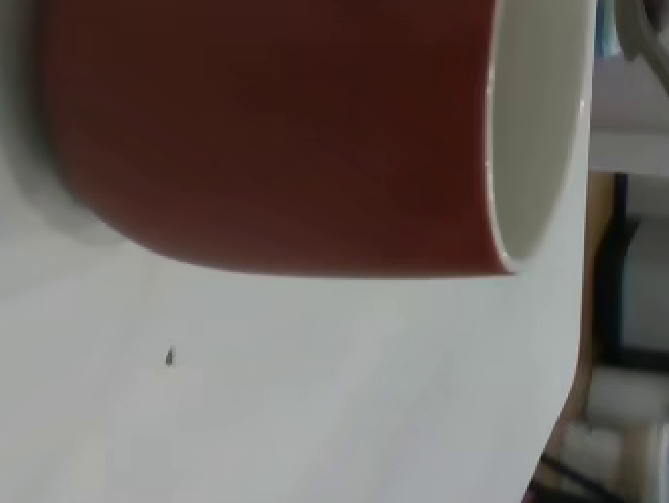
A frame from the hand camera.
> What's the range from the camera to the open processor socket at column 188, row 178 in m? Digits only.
not found
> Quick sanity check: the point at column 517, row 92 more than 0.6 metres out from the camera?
nope
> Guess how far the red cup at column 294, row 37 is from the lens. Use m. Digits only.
0.194
